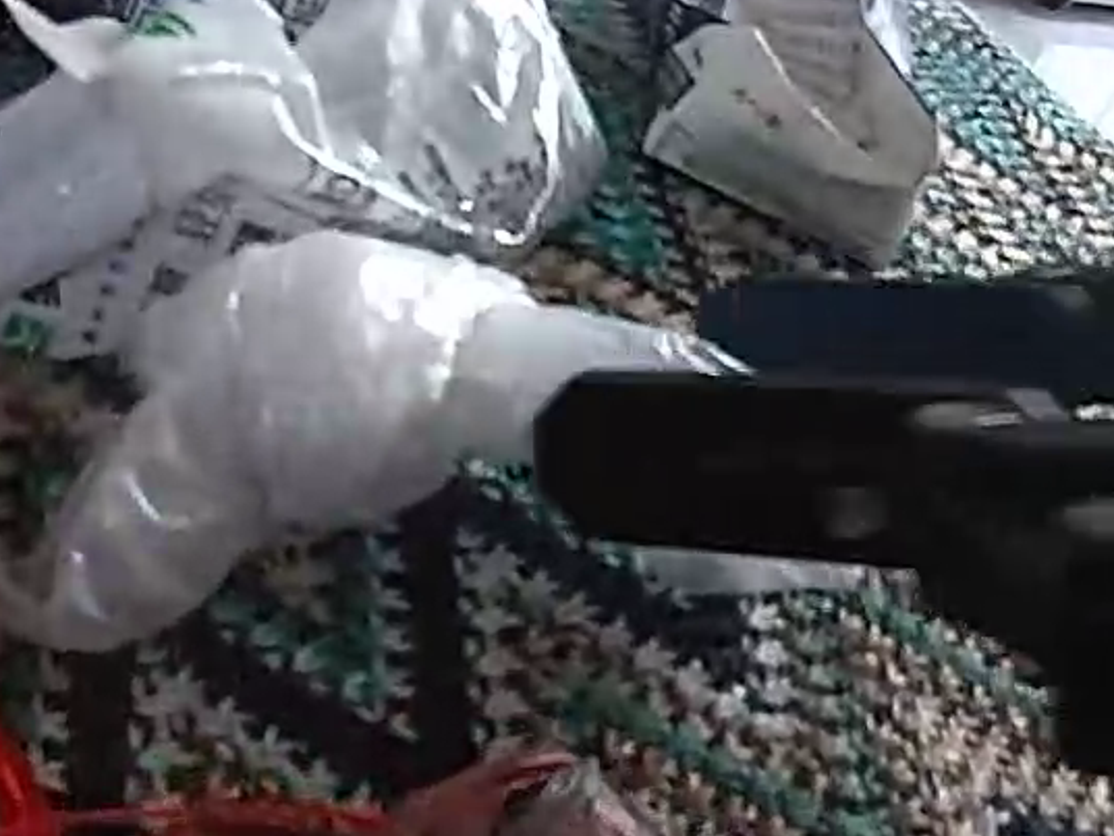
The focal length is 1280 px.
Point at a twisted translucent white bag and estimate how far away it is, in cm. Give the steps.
Pixel: (287, 428)
Edge pixels: (258, 245), (384, 524)
Span in pixels = √((384 - 258)² + (524 - 245)²) = 306 px
True span ≈ 3.4 cm
Depth = focal length × true span / span in pixels = 1280 × 3.4 / 306 = 14.2 cm
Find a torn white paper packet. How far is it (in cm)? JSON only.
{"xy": [805, 54], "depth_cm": 22.9}
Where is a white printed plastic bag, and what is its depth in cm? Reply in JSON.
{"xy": [328, 117], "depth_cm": 15.3}
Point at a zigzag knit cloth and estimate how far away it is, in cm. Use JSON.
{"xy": [951, 822], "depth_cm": 15.5}
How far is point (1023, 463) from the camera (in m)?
0.097
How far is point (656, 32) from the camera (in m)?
0.269
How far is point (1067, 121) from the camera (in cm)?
31.1
